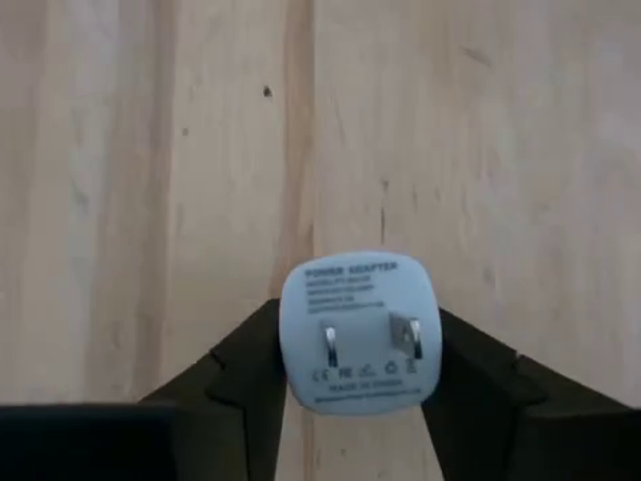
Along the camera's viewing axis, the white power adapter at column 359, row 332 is 0.082 m out.
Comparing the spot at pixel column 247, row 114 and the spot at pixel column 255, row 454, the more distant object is the spot at pixel column 247, row 114.
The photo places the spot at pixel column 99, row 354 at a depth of 0.138 m.
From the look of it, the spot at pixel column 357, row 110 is 0.150 m from the camera.
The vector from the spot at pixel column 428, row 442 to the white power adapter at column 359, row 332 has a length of 0.074 m.
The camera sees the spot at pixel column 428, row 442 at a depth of 0.134 m.
